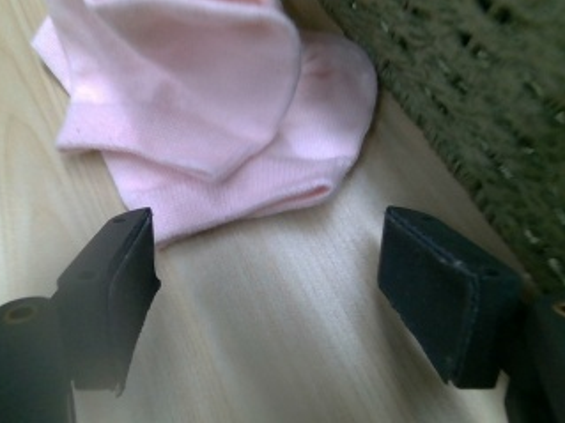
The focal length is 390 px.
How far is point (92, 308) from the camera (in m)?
0.07
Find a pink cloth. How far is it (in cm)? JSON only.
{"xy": [222, 108], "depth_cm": 12.8}
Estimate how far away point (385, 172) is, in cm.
12.0
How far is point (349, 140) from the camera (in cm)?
12.1
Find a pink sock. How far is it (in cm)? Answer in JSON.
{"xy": [287, 179], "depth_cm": 11.9}
